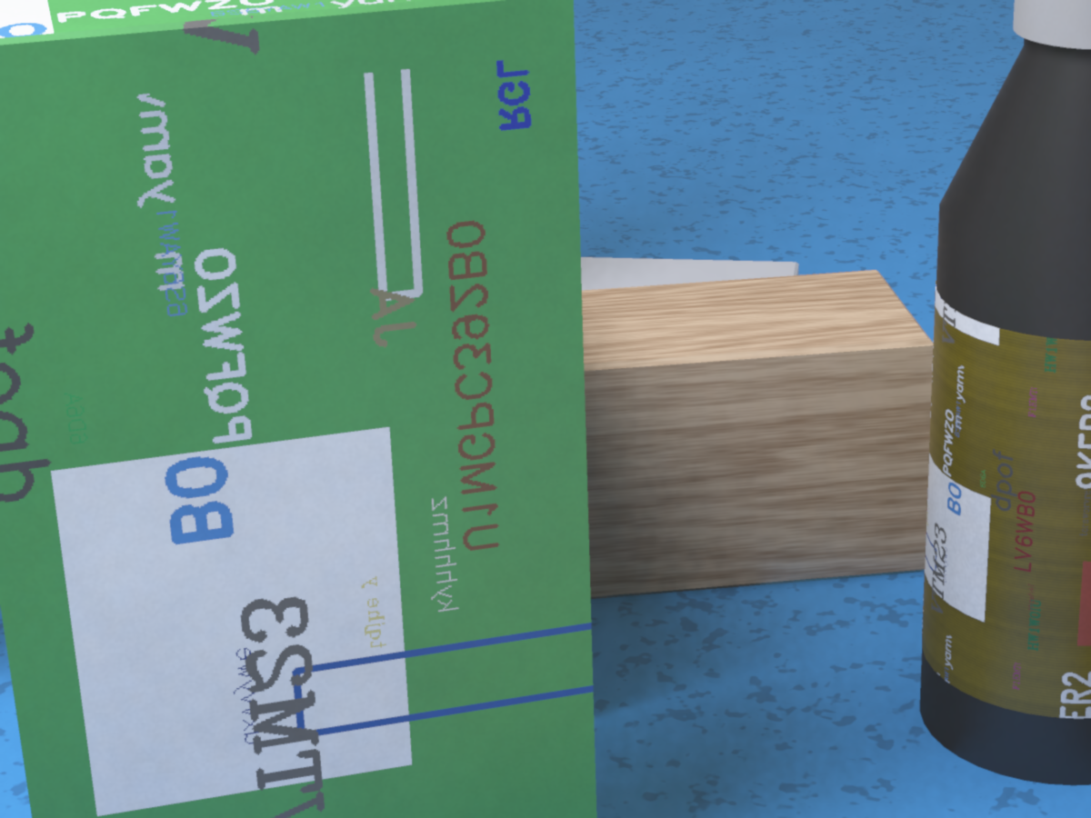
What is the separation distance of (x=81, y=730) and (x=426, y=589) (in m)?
0.058

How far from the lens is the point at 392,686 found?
349 millimetres

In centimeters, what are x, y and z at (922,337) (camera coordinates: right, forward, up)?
(8.3, 48.1, 1.6)

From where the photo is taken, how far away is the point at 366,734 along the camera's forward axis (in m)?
0.352

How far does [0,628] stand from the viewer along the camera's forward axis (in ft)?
1.616

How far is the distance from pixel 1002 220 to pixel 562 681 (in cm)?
11.4

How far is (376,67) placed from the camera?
0.311 meters

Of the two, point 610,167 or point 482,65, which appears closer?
point 482,65

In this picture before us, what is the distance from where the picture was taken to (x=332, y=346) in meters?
0.325

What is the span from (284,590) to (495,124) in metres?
0.080

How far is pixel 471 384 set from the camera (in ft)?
1.092

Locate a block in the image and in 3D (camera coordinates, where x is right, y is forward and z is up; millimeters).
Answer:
(754, 433), at (46, 483, -5)

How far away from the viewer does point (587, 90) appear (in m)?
0.906

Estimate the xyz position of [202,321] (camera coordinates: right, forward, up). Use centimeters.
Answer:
(-5.0, 31.9, 1.3)

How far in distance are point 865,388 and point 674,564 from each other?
0.193ft

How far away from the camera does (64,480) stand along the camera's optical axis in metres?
0.322

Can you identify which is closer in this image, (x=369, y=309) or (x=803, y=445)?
(x=369, y=309)

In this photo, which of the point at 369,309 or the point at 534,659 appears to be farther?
the point at 534,659
